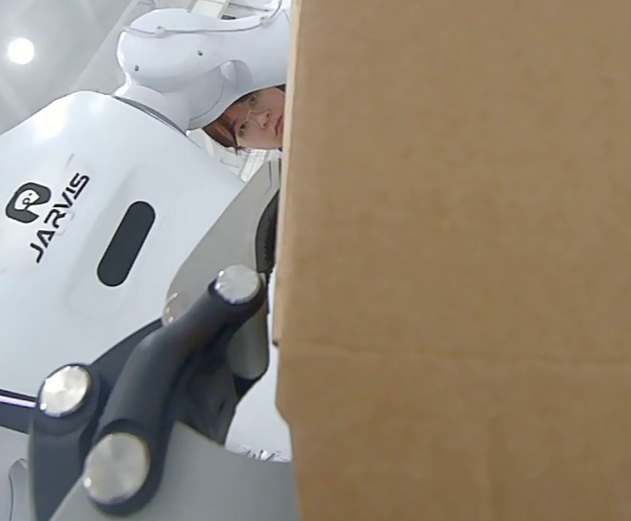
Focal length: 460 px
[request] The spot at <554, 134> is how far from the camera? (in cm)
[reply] Around 7.1 centimetres
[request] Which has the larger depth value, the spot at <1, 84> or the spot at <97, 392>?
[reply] The spot at <1, 84>
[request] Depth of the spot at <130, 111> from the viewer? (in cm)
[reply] Around 39.8 centimetres
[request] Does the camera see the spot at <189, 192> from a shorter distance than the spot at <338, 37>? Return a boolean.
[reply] False
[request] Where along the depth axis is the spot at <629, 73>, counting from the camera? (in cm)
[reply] Around 7.4 centimetres
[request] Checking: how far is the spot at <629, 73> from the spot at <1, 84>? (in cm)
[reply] Around 521.0 centimetres
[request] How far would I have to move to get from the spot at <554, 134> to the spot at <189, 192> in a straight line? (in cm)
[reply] Around 35.6 centimetres
